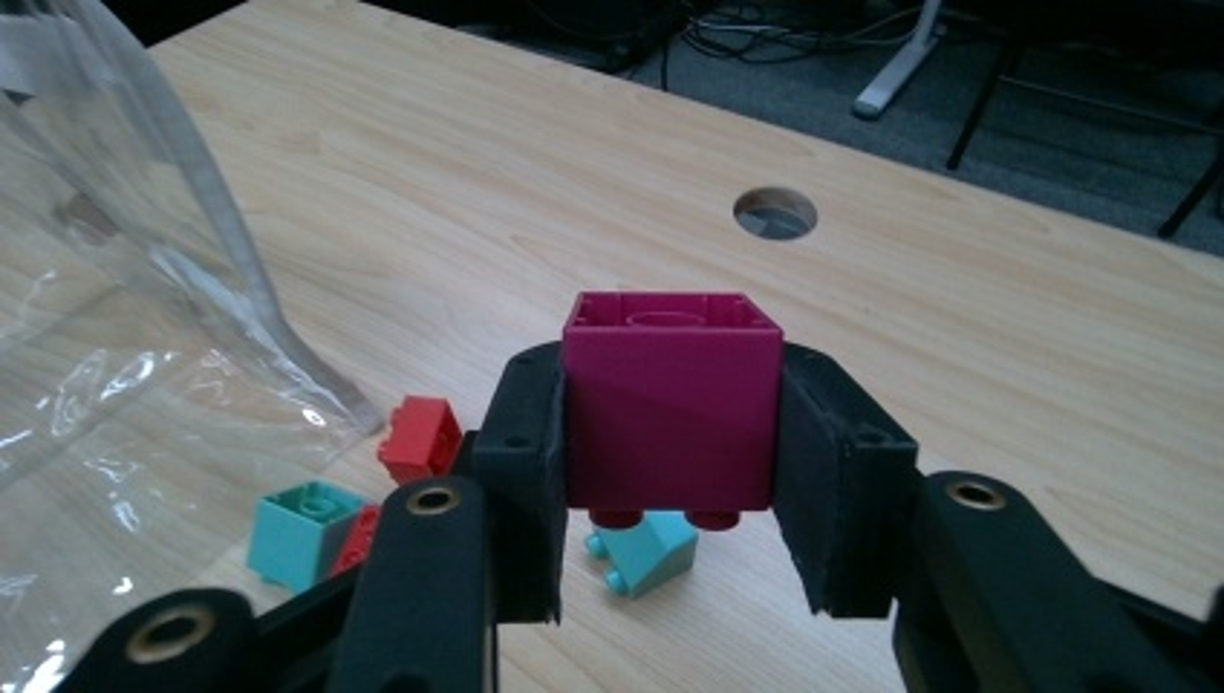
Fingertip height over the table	15.7 cm
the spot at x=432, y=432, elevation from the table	3.1 cm
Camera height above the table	25.0 cm
